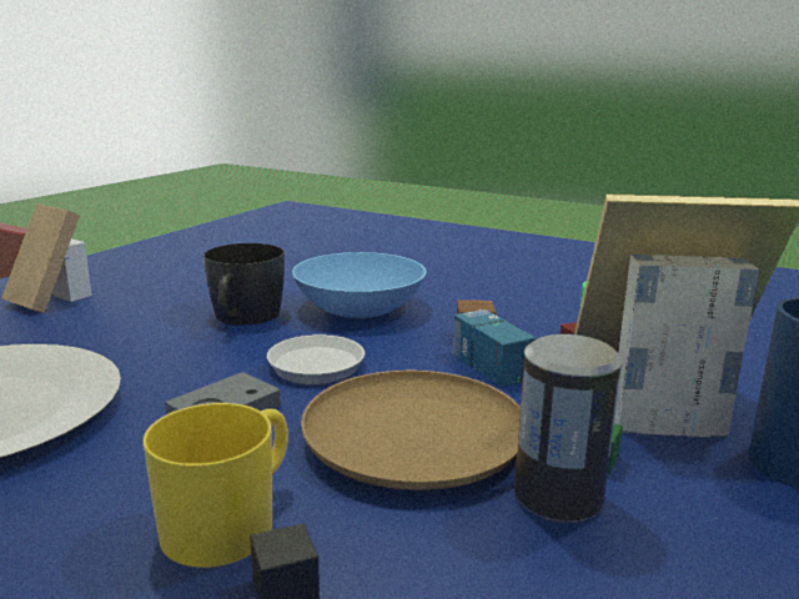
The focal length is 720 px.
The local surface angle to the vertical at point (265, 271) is 2°.
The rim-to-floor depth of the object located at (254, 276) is 0.075 m.
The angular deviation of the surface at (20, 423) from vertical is 90°.
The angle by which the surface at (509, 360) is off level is 90°.
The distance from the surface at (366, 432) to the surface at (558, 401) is 0.205 m.
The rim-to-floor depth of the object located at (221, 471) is 0.075 m.
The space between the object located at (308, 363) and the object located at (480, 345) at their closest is 0.100 m.
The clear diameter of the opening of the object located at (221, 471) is 0.078 m.
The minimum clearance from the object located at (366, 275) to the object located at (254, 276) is 0.010 m.
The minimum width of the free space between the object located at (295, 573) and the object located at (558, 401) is 0.164 m.
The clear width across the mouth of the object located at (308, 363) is 0.098 m.
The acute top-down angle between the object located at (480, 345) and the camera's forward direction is 27°.
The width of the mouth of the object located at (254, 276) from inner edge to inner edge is 0.095 m.
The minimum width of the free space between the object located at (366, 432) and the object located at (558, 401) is 0.008 m.
